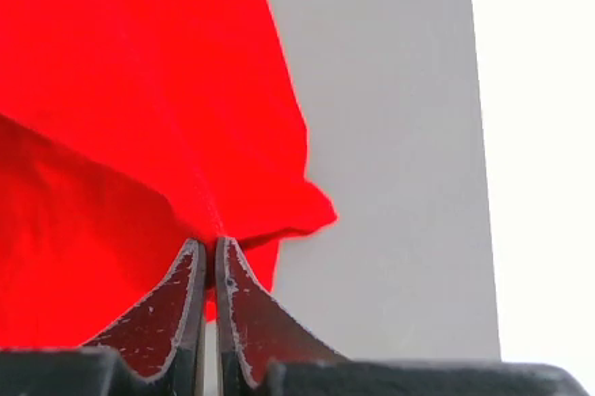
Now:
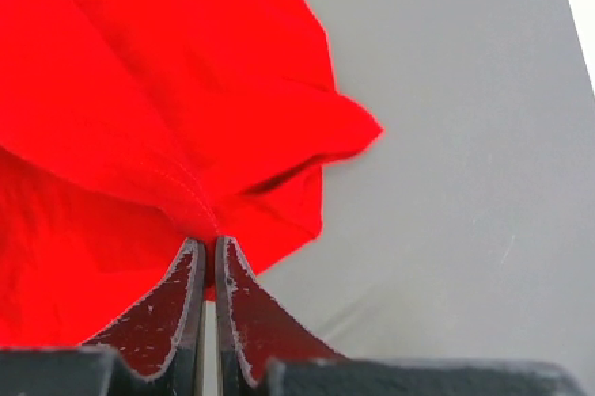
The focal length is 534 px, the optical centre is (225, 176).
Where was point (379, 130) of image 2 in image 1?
[334, 217]
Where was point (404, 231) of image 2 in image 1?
[334, 308]
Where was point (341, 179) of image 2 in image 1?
[294, 257]
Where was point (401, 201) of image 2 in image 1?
[337, 282]
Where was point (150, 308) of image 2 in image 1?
on the gripper
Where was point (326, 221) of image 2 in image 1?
[276, 288]
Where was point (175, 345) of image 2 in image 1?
on the gripper
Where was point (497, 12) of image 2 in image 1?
[435, 143]
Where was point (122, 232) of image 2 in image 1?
[115, 264]
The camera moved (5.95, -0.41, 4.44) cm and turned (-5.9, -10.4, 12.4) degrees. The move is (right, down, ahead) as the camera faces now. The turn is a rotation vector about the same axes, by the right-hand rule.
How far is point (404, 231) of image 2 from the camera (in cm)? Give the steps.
Match in image 1: (334, 308)
Lens distortion: small
Without the rotation = (334, 308) rotated by (5.9, 10.4, -12.4) degrees = (458, 219)
Parallax in x = 458 - 404 = 54 px
Pixels from centre = 458 - 225 = 233 px
Depth = (focal length * move right - pixels from centre * move ahead) / parallax = (534 * 5.95 - 233 * 4.44) / 54 = (3177.3 - 1034.52) / 54 = 2142.78 / 54 = 39.7 cm
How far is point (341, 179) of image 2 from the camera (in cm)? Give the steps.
Match in image 1: (294, 257)
Lens distortion: small
Without the rotation = (294, 257) rotated by (5.9, 10.4, -12.4) degrees = (405, 176)
Parallax in x = 405 - 341 = 64 px
Pixels from centre = 405 - 225 = 180 px
Depth = (focal length * move right - pixels from centre * move ahead) / parallax = (534 * 5.95 - 180 * 4.44) / 64 = (3177.3 - 799.2) / 64 = 2378.1 / 64 = 37.2 cm
